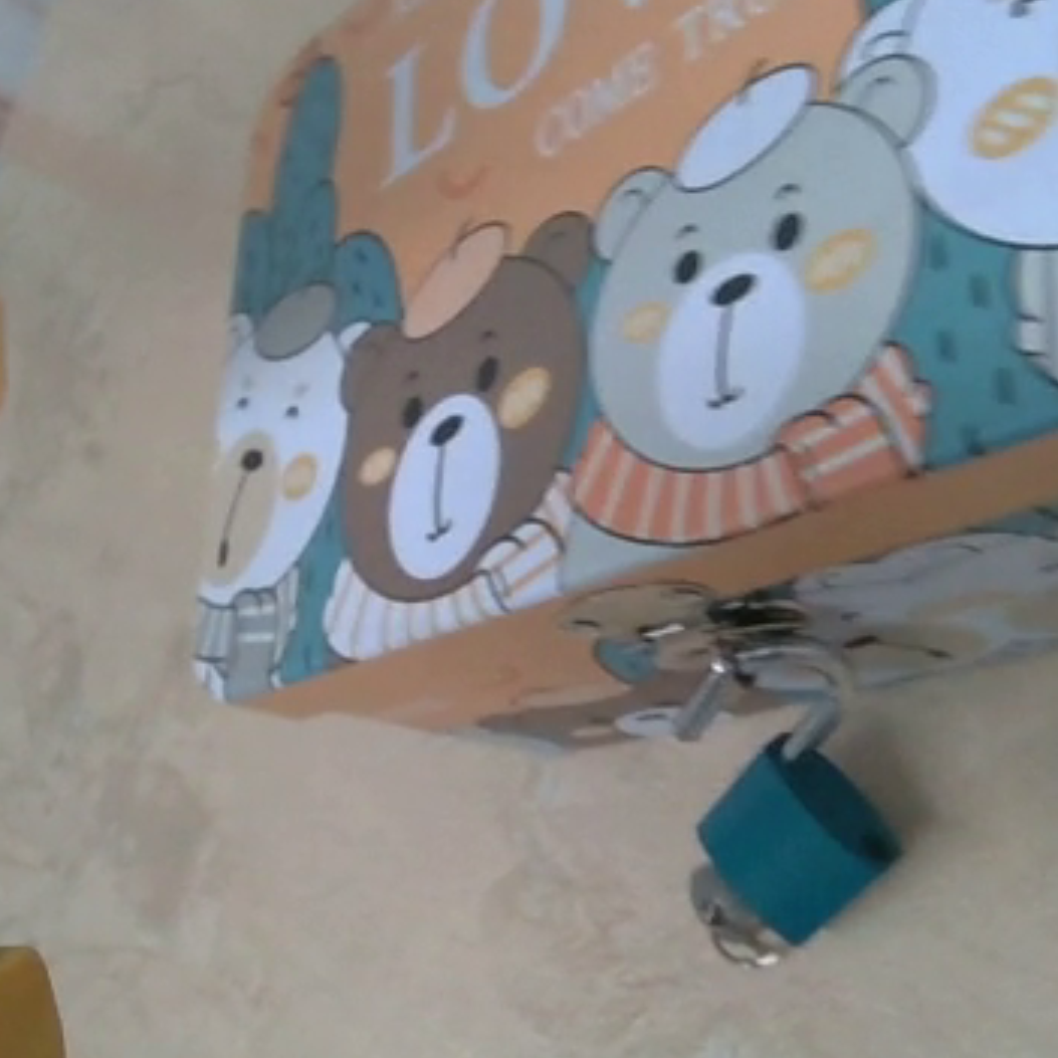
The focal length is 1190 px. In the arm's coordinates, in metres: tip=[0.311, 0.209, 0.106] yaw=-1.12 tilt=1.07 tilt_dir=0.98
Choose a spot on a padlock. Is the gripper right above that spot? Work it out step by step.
Padlock: at (794, 839)
Spot straight below the gripper: (1047, 1031)
Gap right in the picture: about -0.024 m
Gap up in the picture: about 0.025 m
Picture right, in the arm's axes = (cos(yaw), sin(yaw)) = (cos(-1.12), sin(-1.12)) = (0.436, -0.900)
Picture up, in the arm's axes = (-sin(yaw), cos(yaw)) = (0.900, 0.436)
Move = gap right * picture right + gap up * picture up = -0.024 * (0.436, -0.900) + 0.025 * (0.900, 0.436) = (0.012, 0.033) m
Goal = tip + move = (0.311, 0.209) + (0.012, 0.033) = (0.323, 0.242) m
Distance to move = sqrt(0.012^2 + 0.033^2) = 0.035 m
Lined up (within 0.02 m)? 0.035 >= 0.02, so no
